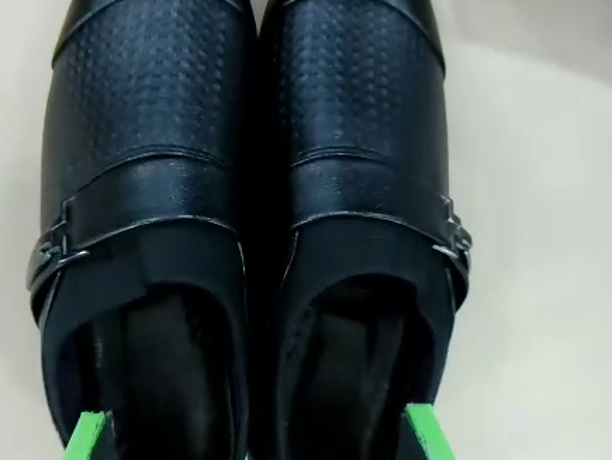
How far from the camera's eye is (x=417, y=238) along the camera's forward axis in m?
0.159

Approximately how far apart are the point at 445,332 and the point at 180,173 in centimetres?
10.0

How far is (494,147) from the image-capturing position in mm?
257

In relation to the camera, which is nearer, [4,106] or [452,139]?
[4,106]

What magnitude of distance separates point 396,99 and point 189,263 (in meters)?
0.098

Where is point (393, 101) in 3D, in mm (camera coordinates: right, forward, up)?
(32, 181, 47)

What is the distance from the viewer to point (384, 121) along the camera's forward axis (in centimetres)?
17.6

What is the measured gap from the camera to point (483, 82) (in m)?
0.252

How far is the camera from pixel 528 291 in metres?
0.271

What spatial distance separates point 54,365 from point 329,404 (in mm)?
94

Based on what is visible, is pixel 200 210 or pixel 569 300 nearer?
pixel 200 210

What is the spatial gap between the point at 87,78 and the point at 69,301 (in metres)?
0.081

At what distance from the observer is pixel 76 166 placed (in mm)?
159

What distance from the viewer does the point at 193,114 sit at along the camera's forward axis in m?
0.160

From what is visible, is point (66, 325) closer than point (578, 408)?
Yes

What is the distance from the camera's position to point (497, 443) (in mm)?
280

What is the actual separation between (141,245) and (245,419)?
0.065 m

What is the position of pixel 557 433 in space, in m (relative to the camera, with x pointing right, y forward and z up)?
(0.170, 0.290, -0.129)

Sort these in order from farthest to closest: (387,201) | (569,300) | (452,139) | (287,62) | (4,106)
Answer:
(569,300), (452,139), (4,106), (287,62), (387,201)

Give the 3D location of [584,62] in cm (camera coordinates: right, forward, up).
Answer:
(16.7, 26.3, 10.2)

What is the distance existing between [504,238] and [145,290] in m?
0.198

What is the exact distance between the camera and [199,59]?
168mm

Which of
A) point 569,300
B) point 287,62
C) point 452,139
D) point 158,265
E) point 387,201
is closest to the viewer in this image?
point 158,265
